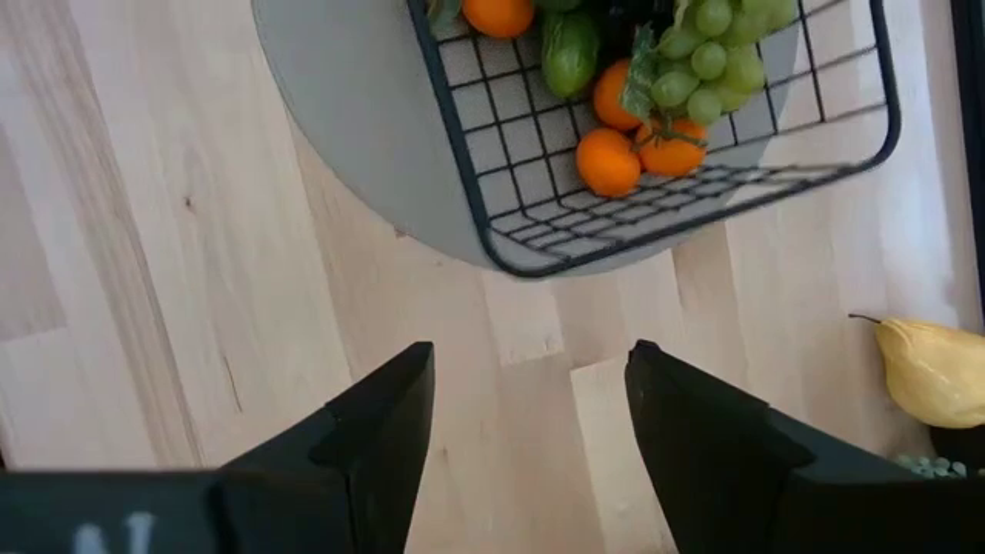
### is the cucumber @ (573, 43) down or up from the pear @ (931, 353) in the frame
up

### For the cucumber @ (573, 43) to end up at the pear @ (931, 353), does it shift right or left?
right

